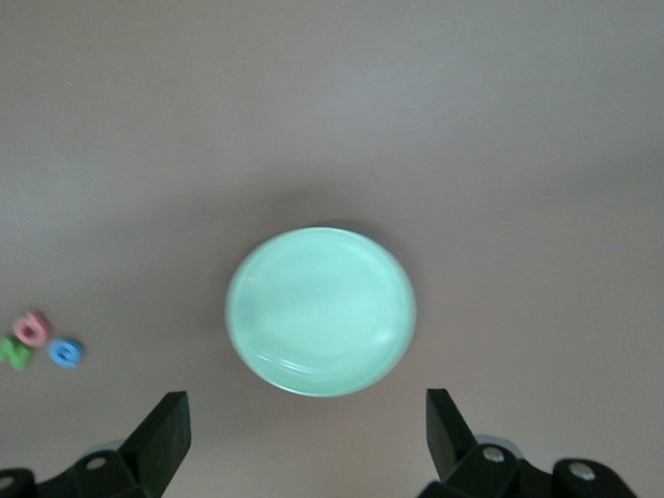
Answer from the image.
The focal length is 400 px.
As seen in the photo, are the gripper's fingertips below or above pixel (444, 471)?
above

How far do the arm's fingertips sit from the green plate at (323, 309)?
11.6 in

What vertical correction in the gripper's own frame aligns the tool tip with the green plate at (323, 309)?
1.6 in down

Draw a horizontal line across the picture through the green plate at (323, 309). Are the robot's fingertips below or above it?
below

